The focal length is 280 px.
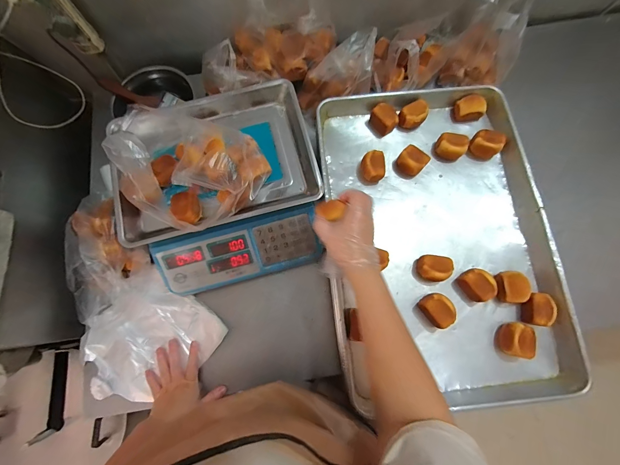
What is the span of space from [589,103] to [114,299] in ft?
4.366

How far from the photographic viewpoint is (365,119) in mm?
628

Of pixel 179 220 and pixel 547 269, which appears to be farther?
pixel 547 269

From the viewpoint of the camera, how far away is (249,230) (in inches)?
21.85

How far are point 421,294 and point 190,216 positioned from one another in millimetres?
454

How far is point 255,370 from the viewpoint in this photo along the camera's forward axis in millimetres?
595

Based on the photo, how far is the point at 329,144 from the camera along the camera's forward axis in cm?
60.9

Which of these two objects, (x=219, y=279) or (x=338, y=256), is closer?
(x=338, y=256)

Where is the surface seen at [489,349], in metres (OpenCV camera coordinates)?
(0.333, 0.216, 0.514)

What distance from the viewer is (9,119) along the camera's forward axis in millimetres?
545

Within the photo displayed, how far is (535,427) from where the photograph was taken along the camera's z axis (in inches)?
52.25

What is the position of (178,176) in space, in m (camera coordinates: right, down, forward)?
(-0.201, -0.085, 0.423)

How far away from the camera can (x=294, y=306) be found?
0.613m

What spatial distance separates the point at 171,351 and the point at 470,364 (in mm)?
585

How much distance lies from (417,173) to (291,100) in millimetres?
306

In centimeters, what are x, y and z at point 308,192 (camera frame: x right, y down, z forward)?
(-0.2, -7.7, 53.4)

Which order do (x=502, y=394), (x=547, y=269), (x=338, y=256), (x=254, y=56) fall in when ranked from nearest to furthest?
(x=338, y=256), (x=502, y=394), (x=547, y=269), (x=254, y=56)

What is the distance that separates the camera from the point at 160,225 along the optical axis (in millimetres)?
542

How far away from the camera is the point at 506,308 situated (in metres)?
0.529

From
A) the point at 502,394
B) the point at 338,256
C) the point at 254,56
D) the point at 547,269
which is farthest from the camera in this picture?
the point at 254,56

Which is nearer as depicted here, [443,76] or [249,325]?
[249,325]

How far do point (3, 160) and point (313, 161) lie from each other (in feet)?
1.965

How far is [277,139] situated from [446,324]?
47.1 cm
